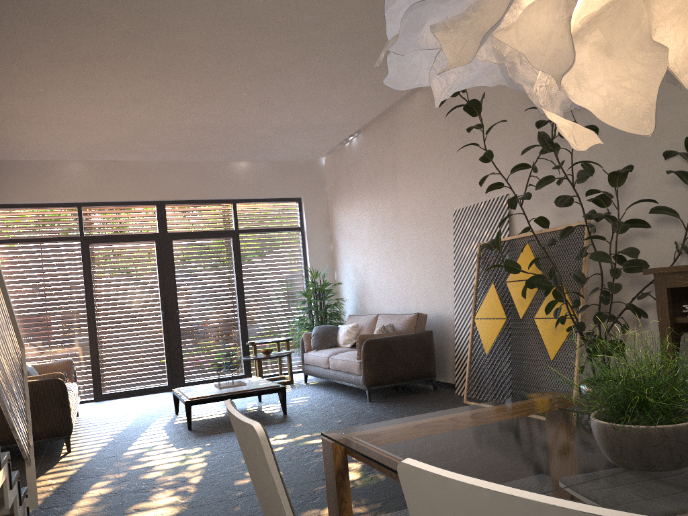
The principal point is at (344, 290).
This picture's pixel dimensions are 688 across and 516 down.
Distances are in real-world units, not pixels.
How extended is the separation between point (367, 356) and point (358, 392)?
0.93 meters

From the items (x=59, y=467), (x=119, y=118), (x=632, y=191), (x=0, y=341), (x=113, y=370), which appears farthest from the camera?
(x=113, y=370)

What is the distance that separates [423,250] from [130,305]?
456 cm

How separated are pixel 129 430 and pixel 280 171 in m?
5.08

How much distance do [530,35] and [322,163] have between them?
9.00m

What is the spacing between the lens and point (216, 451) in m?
4.92

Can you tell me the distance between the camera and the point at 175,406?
22.6 feet

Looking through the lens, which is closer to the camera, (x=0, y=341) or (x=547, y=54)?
(x=547, y=54)

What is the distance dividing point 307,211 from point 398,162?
259 cm

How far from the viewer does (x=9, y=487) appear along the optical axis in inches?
124

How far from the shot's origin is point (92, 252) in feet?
28.8

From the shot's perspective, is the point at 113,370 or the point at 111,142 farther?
the point at 113,370

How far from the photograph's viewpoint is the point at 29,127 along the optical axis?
674 cm

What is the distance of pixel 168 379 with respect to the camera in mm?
9036

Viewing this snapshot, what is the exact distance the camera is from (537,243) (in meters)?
5.43

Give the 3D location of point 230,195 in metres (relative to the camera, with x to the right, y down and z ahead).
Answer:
(-1.81, -1.50, 9.43)

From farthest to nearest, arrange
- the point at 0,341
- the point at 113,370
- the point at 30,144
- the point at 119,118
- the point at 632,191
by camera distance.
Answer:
the point at 113,370
the point at 30,144
the point at 119,118
the point at 632,191
the point at 0,341

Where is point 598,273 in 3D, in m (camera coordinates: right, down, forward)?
(1.86, -0.12, 4.34)

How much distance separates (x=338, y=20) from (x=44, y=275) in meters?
5.96

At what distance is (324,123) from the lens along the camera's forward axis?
763 centimetres

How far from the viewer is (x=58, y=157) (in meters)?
8.07

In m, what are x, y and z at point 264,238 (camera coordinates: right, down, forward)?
(-1.31, -0.86, 9.79)

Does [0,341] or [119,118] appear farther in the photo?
[119,118]
